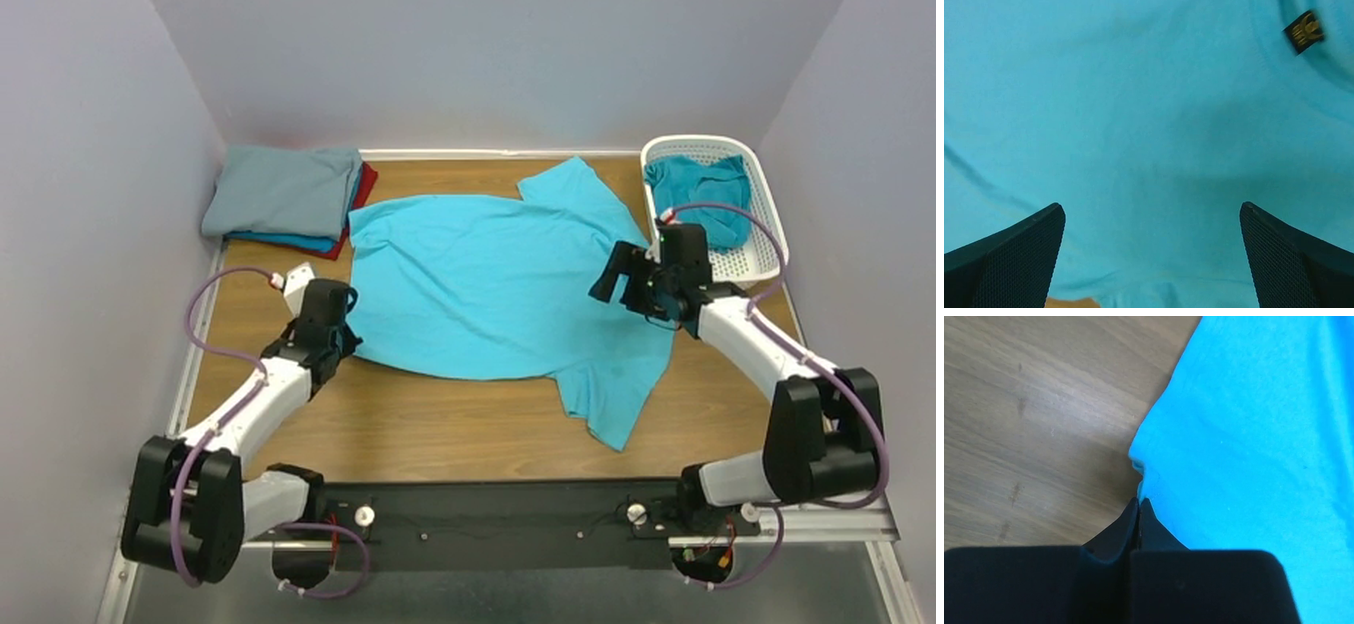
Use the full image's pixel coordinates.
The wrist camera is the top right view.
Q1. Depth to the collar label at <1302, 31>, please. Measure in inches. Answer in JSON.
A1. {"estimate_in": 6.0}

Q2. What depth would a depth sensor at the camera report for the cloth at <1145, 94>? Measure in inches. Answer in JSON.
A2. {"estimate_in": 8.9}

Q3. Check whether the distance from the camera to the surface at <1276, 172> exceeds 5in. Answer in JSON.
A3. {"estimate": true}

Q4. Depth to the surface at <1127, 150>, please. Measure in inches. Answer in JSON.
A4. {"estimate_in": 9.4}

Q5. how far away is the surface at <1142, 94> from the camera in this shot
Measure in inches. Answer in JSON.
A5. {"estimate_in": 8.9}

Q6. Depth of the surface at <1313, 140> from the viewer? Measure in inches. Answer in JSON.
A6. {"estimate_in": 7.2}

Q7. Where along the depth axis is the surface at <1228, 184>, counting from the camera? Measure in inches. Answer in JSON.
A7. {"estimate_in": 8.2}

